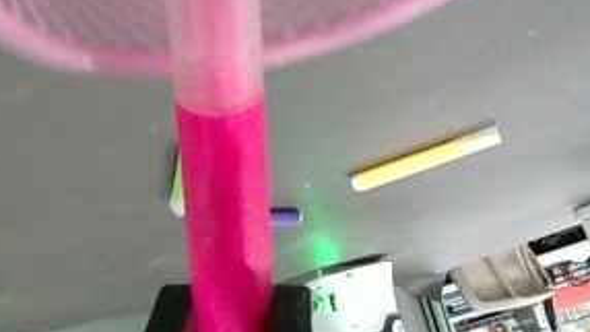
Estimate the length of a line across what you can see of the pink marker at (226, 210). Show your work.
Real size ≈ 1.5 cm
Endpoints: (185, 212), (268, 208)
Size in the image = √((268 − 185)² + (212 − 208)²) = 83 px
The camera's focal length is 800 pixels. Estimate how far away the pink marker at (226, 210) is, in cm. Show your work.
Depth = focal length × real size / size in the image = 800 × 1.5 / 83 = 14.5 cm
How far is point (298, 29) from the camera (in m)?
0.16
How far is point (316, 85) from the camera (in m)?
0.45
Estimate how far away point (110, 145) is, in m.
0.45
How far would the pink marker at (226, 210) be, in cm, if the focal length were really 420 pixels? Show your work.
Depth = focal length × real size / size in the image = 420 × 1.5 / 83 = 7.6 cm
